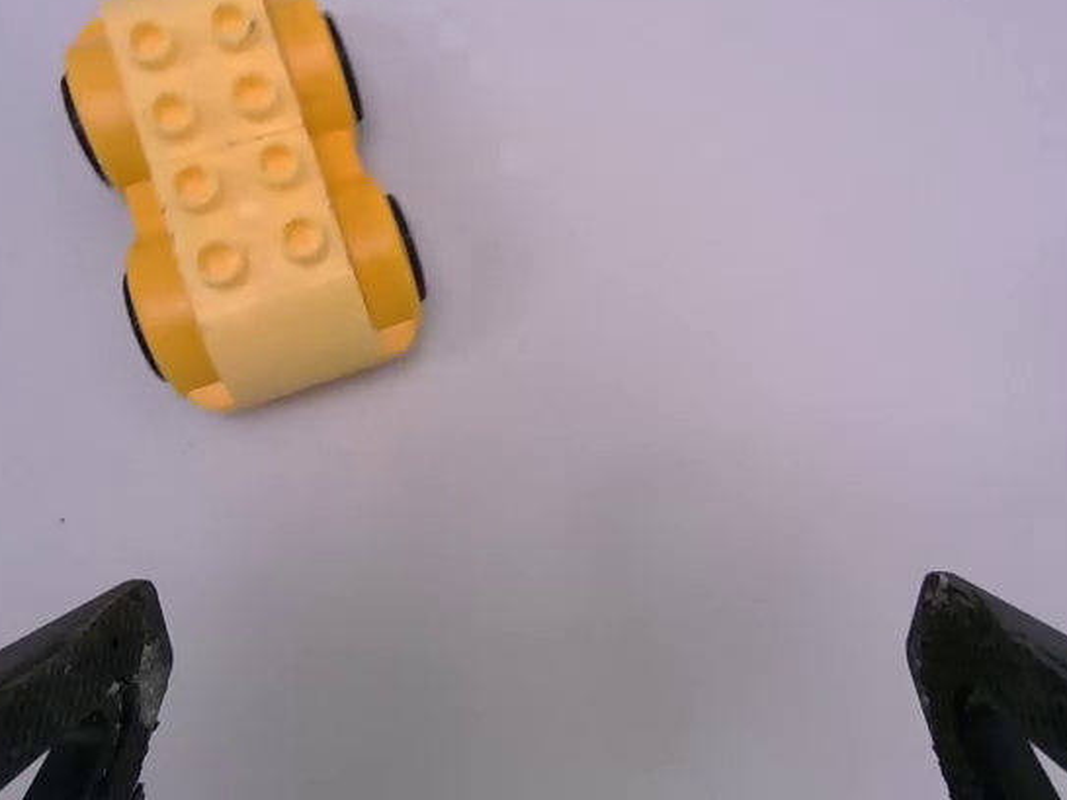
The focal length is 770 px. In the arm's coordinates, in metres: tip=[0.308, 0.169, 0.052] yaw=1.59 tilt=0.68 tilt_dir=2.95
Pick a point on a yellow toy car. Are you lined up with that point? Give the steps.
Yellow toy car: pixel (256, 216)
Going straight down, the gripper lands at: (478, 566)
Error right in the image ≈ -0.048 m
Error up in the image ≈ 0.070 m
Image right, in the arm's axes = (cos(yaw), sin(yaw)) = (cos(1.59), sin(1.59)) = (-0.019, 1.000)
Image up, in the arm's axes = (-sin(yaw), cos(yaw)) = (-1.000, -0.019)
Move = error right × image right + error up × image up = -0.048 × (-0.019, 1.000) + 0.070 × (-1.000, -0.019) = (-0.069, -0.049) m
Goal = tip + move = (0.308, 0.169) + (-0.069, -0.049) = (0.239, 0.120) m
Length of the move = √((-0.069)² + (-0.049)²) = 0.085 m
Lined up (within 0.02 m)? 0.085 ≥ 0.02, so no
